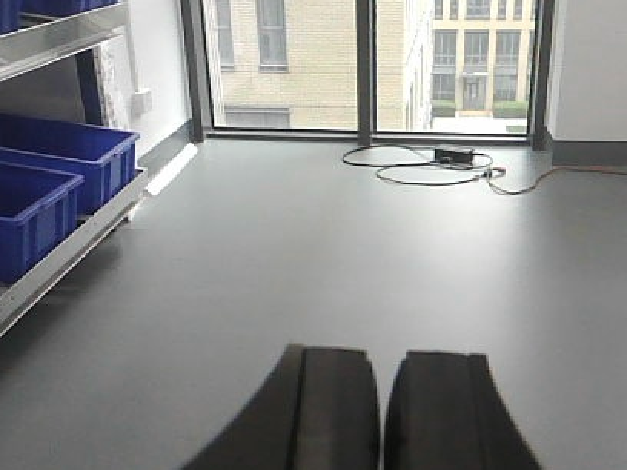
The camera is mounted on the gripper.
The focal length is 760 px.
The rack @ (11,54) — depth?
Around 181 cm.
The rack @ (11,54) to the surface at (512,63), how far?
Best guess: 230 cm.
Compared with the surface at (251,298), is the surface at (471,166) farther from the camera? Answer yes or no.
yes
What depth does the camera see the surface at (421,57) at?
Approximately 350 cm.
